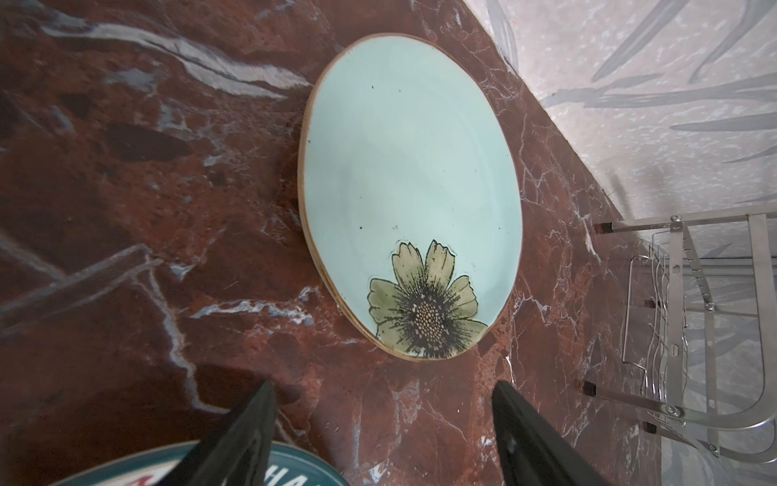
Are my finger tips less than 6 centimetres off from the pale green flower plate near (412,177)? No.
